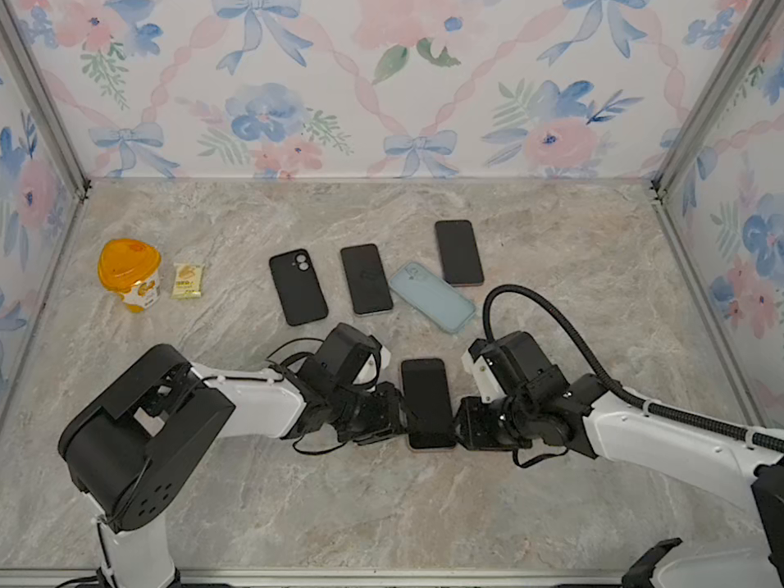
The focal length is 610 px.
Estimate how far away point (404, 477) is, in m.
0.871
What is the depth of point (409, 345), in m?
1.006
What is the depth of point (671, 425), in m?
0.554
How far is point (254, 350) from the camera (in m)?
0.999
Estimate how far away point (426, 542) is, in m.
0.818
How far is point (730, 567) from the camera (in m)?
0.550
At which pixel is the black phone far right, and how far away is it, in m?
(461, 265), 1.097 m
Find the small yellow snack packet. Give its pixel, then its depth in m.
(188, 277), 1.069 m
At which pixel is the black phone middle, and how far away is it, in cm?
(368, 285), 107.0 cm
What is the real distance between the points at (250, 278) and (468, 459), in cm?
47.3
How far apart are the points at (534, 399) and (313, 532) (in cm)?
35.5
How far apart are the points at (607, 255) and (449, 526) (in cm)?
58.0
